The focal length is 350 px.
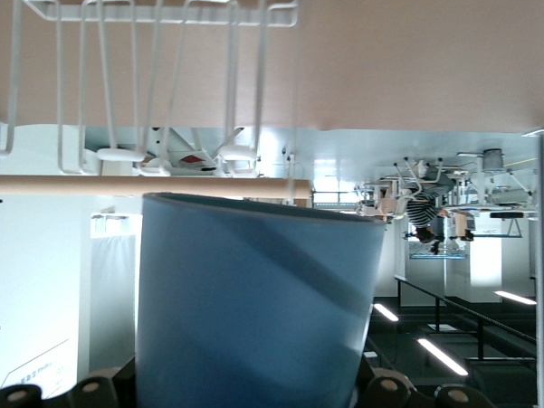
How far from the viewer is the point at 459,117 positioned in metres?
0.630

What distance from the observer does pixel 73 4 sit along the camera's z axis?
0.305 metres

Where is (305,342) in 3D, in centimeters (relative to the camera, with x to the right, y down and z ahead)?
(0.8, 3.4, 8.6)

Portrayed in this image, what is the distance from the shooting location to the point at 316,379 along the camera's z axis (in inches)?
3.53

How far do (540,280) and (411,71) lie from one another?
1.757ft

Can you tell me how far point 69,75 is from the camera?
1.499 ft

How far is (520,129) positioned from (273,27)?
0.634 m

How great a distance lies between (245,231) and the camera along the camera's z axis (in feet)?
0.259

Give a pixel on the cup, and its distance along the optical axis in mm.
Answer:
(256, 312), 82 mm

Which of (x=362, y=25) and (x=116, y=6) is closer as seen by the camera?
(x=116, y=6)

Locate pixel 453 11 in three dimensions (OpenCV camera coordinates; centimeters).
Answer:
(16.5, -17.5, 31.5)

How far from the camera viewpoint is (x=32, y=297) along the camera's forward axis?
2.241m

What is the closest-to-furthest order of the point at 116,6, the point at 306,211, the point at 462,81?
the point at 306,211 < the point at 116,6 < the point at 462,81

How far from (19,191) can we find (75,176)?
0.039 m

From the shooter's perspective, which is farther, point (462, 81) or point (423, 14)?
point (462, 81)

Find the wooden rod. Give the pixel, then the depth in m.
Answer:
(139, 185), 0.239 m

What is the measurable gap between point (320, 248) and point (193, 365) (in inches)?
1.70

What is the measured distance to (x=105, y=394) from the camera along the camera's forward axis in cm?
10.3

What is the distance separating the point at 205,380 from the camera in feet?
0.282
